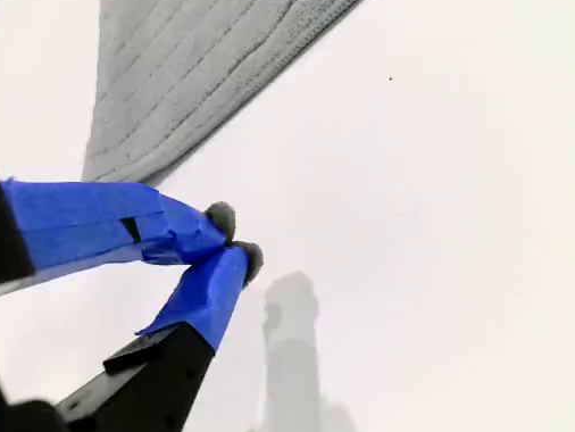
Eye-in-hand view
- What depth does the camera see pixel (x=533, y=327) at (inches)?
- 4.5 inches.
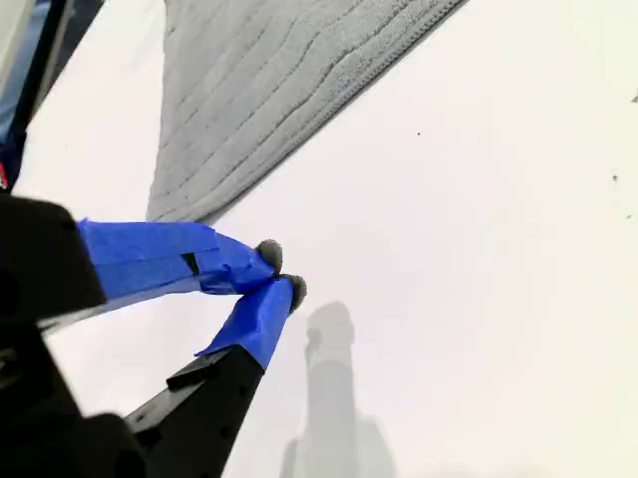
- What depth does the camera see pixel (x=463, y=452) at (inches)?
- 4.7 inches.
